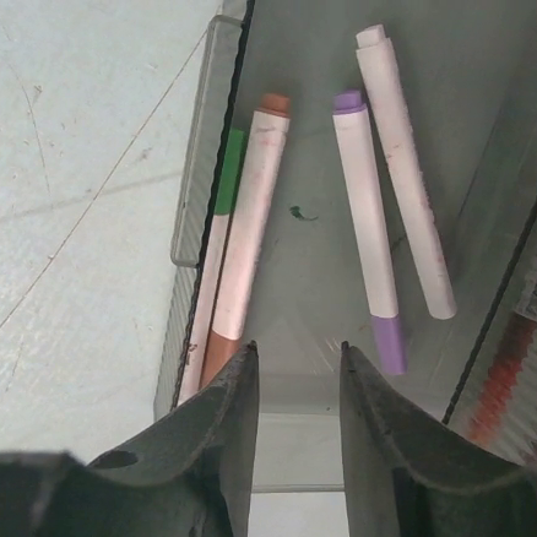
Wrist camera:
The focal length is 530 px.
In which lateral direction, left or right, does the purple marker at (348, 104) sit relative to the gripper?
right
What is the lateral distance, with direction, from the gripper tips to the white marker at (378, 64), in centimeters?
2.8 cm to the right
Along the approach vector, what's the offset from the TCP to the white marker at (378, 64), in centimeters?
10.0 cm
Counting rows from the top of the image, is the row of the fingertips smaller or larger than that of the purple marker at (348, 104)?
larger
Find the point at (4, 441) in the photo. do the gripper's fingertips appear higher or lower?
higher
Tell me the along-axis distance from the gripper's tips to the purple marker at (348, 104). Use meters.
0.097 m
